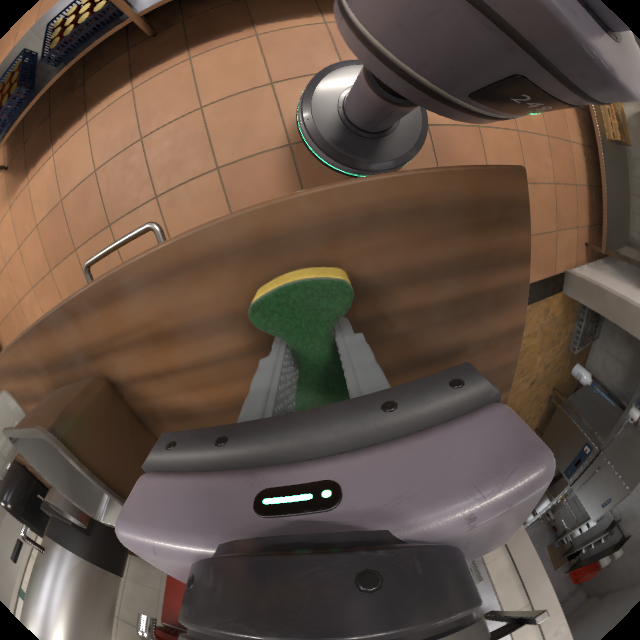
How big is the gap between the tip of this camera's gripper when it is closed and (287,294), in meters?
0.06

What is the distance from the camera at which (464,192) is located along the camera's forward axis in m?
0.15

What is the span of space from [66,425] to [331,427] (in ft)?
0.72

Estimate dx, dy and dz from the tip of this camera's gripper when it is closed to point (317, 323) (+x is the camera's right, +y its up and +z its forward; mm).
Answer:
(2, 13, -36)

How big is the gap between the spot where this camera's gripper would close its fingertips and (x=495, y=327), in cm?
17.2

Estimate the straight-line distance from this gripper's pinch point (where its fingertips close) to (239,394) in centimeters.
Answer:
8.6

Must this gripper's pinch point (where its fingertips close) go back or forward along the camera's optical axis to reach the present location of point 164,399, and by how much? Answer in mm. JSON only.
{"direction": "forward", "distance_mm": 22}

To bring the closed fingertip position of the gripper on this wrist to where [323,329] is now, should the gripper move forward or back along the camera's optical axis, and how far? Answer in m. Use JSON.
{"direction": "back", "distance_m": 0.034}

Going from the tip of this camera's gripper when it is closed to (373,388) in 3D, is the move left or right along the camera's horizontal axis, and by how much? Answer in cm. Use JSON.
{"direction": "right", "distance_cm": 2.4}

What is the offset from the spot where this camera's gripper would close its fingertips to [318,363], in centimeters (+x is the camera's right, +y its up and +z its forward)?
(0.3, -1.3, -2.4)

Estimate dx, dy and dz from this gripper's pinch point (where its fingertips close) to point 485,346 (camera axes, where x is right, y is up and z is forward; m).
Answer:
(0.165, -0.011, 0.028)

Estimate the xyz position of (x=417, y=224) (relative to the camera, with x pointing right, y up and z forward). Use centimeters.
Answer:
(6.7, 6.6, 16.0)

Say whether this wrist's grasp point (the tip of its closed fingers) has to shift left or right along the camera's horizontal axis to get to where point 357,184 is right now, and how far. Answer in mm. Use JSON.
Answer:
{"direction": "right", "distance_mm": 28}

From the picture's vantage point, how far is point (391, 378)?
216mm

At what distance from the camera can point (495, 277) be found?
18.2 centimetres

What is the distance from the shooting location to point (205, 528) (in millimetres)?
38

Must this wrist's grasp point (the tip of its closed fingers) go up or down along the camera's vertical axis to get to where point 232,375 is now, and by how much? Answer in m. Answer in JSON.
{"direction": "down", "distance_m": 0.031}

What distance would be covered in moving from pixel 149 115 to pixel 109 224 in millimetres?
532

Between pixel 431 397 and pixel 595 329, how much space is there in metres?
2.97

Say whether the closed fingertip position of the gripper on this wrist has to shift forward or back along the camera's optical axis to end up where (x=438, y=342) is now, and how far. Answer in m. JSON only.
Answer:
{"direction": "forward", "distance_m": 0.019}
